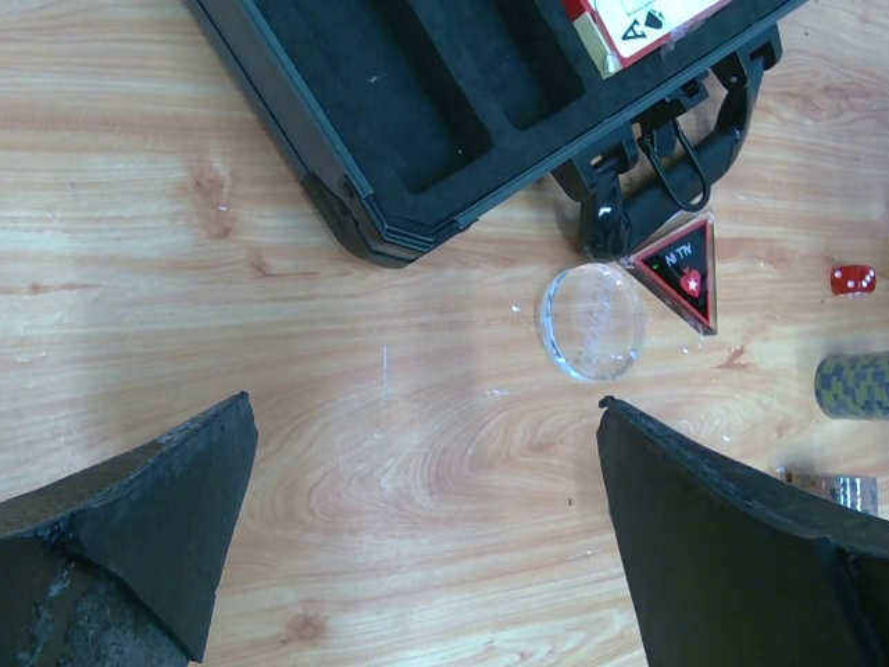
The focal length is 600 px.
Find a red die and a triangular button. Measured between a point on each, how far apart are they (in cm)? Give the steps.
Red die: pixel (852, 278), depth ≈ 36.6 cm
Triangular button: pixel (673, 264), depth ≈ 31.4 cm
Offset in the image plane ≈ 13.3 cm
Depth offset = 36.6 − 31.4 = 5.2 cm
Distance = √(offset in the image plane² + depth offset²) = √(13.3² + 5.2²) = 14.3 cm
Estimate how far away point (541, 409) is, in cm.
28.2
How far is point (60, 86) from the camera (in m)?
0.214
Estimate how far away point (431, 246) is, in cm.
20.9
